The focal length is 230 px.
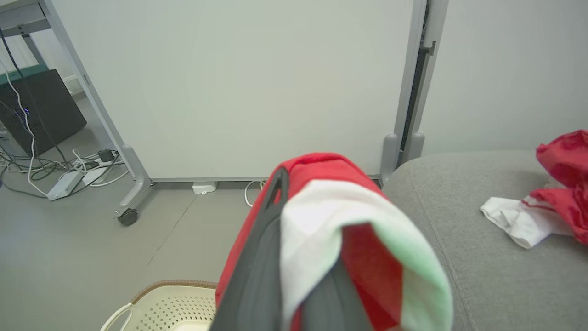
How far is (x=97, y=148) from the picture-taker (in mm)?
1440

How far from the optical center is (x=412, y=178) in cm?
39.5

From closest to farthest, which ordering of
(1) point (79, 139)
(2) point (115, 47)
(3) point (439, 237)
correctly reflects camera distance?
(3) point (439, 237) < (2) point (115, 47) < (1) point (79, 139)

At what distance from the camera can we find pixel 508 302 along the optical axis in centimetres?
20.2

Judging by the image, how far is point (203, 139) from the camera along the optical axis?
31.15 inches

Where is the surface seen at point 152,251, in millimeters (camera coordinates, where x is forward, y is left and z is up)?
(722, 452, -283)

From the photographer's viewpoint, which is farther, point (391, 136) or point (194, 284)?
point (391, 136)

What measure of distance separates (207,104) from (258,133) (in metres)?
0.182

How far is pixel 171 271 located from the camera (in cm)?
65.7

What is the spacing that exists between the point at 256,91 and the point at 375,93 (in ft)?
1.132

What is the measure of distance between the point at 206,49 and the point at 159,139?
384 mm

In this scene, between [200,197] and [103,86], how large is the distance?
0.503m

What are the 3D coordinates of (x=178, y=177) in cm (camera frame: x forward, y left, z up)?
(91.0, 46.1, -5.4)

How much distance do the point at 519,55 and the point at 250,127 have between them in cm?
76.1

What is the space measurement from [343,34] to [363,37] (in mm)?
52

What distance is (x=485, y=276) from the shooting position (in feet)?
0.749

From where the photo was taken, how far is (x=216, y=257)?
2.244 feet

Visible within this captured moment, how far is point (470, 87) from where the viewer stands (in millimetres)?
596

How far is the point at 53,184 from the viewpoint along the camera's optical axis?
110.9cm

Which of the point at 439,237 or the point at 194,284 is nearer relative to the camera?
the point at 439,237

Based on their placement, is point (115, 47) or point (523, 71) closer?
point (523, 71)

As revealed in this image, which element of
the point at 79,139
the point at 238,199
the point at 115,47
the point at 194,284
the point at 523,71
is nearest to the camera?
the point at 194,284

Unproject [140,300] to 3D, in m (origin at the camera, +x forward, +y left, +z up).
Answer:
(0.447, 0.310, -0.280)
